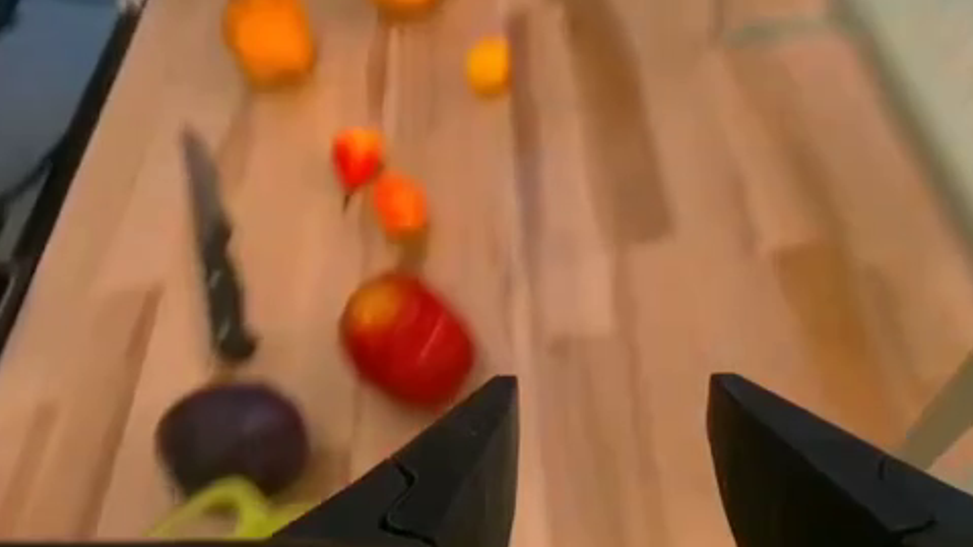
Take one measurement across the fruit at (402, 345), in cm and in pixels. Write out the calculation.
Real size ≈ 4.9 cm
Endpoints: (368, 380), (445, 303)
Size in the image = √((445 − 368)² + (380 − 303)²) = 109 px
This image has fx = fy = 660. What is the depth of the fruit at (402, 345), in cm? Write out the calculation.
Depth = focal length × real size ÷ size in the image = 660 × 4.9 ÷ 109 = 29.7 cm
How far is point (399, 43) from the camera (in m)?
0.494
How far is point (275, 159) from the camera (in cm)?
44.4
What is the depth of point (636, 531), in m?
0.284
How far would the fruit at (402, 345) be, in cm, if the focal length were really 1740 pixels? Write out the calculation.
Depth = focal length × real size ÷ size in the image = 1740 × 4.9 ÷ 109 = 78.2 cm
